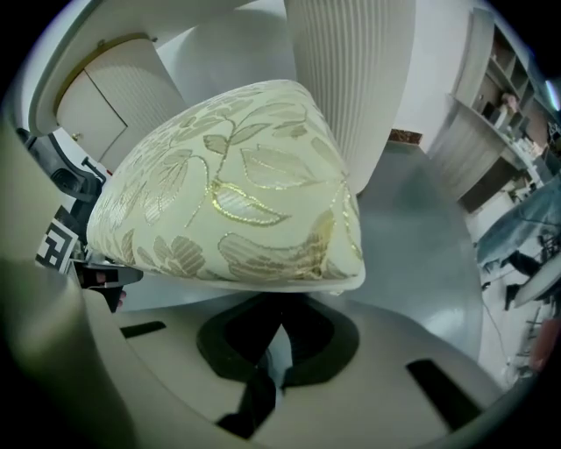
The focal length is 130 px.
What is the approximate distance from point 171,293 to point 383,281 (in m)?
0.86

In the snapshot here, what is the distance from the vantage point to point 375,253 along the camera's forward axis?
41.4 cm

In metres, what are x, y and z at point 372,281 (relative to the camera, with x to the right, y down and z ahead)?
(0.307, 0.204, 0.377)

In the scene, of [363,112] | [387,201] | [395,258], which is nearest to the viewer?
[363,112]

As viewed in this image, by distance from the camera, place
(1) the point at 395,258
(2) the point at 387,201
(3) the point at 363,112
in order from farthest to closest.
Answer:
1. (2) the point at 387,201
2. (1) the point at 395,258
3. (3) the point at 363,112

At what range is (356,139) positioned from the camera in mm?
280

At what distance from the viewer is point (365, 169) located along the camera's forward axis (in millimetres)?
379

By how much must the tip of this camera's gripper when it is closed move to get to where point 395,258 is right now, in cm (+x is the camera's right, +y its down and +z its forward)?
(42.5, 8.0, 28.3)

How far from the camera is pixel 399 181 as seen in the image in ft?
1.68

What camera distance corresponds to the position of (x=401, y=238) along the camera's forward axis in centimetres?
41.2

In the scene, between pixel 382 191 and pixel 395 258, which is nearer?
pixel 395 258

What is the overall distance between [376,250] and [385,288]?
5.53 inches

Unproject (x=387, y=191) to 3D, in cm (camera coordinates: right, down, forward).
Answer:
(47.6, -13.9, 50.0)

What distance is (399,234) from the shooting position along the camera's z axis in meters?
0.42

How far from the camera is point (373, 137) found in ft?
0.88

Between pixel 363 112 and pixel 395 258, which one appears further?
pixel 395 258

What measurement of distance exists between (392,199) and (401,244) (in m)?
0.20

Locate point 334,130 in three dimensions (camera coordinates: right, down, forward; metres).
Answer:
(0.130, -0.229, 0.278)

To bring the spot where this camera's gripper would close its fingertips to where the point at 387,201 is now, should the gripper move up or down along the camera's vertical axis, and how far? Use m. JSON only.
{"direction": "up", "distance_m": 0.144}

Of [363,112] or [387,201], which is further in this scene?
[387,201]

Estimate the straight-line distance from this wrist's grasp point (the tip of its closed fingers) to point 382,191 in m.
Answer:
0.64

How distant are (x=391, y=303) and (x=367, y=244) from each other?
0.756 feet

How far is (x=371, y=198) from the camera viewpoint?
498mm

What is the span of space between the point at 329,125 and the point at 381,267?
1.571ft

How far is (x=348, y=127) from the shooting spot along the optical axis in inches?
10.13

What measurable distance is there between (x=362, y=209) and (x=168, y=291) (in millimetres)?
925
